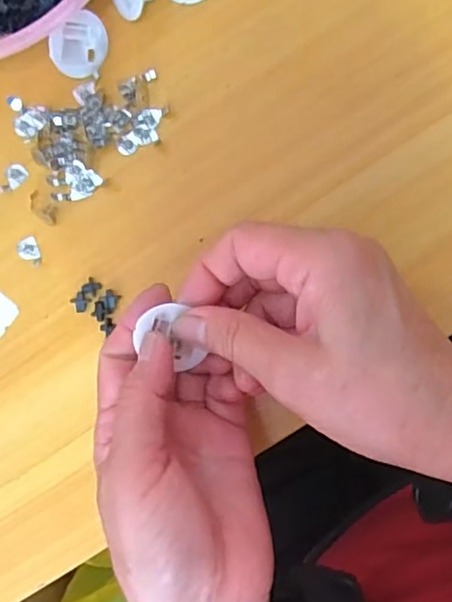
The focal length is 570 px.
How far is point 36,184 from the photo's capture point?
322mm

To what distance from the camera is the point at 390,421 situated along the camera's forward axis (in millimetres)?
190

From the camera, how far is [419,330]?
0.199 m

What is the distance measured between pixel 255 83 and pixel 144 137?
0.066m

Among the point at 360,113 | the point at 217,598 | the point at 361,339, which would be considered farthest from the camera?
the point at 360,113

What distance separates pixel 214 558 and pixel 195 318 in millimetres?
93

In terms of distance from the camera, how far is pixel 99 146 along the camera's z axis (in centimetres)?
31.8

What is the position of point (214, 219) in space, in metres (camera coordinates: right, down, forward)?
(-0.006, -0.044, 0.308)

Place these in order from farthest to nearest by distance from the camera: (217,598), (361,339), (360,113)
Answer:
(360,113) → (217,598) → (361,339)

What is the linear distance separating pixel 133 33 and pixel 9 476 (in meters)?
0.251

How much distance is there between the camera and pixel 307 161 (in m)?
0.302

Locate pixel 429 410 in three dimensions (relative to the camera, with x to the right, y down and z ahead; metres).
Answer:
(0.068, 0.036, 0.187)

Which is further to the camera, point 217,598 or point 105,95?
point 105,95

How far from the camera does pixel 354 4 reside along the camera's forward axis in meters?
0.299

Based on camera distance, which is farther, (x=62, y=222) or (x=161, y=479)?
(x=62, y=222)

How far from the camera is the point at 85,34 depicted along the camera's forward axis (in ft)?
1.024

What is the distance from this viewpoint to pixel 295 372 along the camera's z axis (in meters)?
0.201

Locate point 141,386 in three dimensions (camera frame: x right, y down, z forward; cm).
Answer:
(-3.3, 3.4, 23.0)

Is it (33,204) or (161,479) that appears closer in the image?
(161,479)

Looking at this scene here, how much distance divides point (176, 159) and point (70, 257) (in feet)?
0.261

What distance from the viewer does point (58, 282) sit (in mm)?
319

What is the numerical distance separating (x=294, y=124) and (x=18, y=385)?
0.677 ft

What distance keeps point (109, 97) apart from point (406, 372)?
0.222 metres
